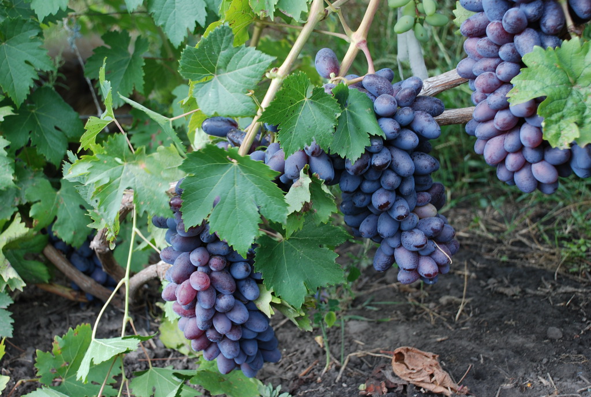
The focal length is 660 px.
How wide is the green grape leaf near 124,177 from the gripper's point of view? About 13.0 cm across.
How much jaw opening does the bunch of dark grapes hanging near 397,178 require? I'd estimate 11.9 cm.
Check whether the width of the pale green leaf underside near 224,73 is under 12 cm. Yes
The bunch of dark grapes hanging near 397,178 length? Roughly 25.5 cm at its longest.
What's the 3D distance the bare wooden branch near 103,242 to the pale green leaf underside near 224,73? It's about 38.0 cm.
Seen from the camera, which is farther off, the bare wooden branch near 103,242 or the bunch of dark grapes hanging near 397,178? I think the bare wooden branch.
